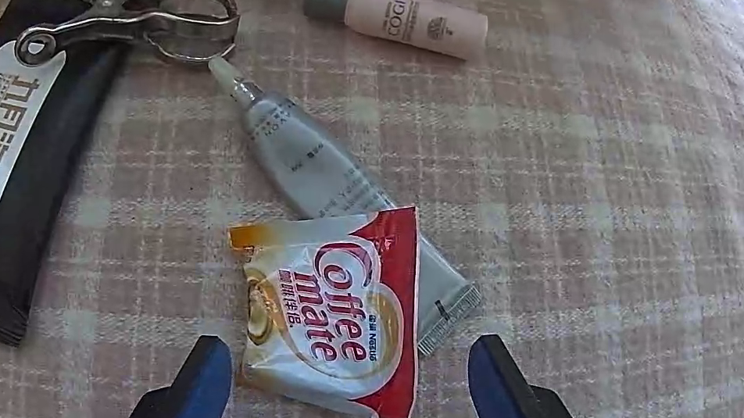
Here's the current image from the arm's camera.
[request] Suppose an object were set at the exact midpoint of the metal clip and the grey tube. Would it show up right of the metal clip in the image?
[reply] Yes
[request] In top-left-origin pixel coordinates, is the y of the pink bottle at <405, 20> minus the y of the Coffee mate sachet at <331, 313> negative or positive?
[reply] Negative
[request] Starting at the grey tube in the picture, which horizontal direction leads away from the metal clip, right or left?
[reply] Right
